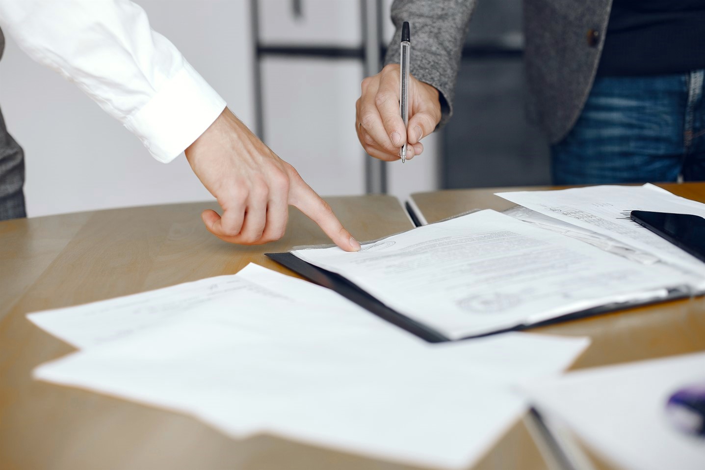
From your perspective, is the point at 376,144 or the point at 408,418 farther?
the point at 376,144

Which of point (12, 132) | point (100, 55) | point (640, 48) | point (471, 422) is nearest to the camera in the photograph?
point (471, 422)

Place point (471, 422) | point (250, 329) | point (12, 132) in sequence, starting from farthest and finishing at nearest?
point (12, 132) > point (250, 329) > point (471, 422)

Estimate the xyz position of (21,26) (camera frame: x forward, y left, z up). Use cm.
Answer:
(57, 34, 21)

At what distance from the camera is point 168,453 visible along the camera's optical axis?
11.0 inches

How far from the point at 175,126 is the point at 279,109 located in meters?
1.75

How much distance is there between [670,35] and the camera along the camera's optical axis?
1.04m

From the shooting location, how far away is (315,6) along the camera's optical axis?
2225 millimetres

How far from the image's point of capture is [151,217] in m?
0.85

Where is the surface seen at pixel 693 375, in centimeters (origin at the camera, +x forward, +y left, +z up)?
(31, -19, -8)

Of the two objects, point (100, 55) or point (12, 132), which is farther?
point (12, 132)

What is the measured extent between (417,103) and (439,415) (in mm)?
684

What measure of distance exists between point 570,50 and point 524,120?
1.09 metres

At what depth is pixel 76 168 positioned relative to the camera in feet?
6.83

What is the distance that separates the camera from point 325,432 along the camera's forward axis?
0.28 meters

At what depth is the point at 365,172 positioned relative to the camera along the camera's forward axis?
7.75 ft

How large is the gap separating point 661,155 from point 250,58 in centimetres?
160

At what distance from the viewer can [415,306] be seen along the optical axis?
0.42 m

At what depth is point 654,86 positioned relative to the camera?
3.58 ft

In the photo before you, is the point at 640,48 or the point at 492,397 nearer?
the point at 492,397

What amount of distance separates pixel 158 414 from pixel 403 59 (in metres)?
0.56

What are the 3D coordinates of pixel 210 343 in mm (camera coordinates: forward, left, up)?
(372, 94, -72)

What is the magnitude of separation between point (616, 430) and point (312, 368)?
0.16 m
